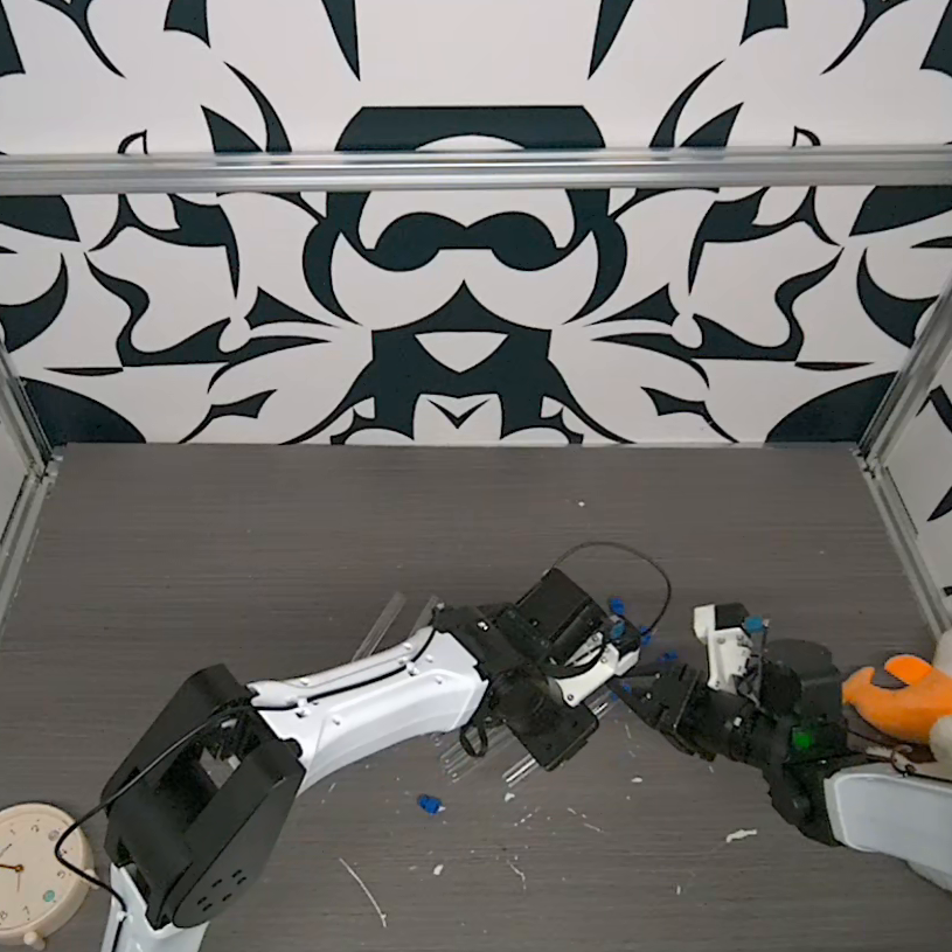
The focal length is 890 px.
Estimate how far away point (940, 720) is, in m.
0.841
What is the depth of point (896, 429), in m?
1.236
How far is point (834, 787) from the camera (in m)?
0.661
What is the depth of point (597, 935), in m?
0.832
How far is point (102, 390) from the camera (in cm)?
121.7
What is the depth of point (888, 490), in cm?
127.5
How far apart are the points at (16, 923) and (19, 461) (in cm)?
68.4
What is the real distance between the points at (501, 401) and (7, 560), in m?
0.705
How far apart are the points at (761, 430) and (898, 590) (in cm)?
29.7
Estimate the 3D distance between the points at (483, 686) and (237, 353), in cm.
70.5
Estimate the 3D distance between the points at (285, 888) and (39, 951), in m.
0.228
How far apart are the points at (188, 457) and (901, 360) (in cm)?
98.2
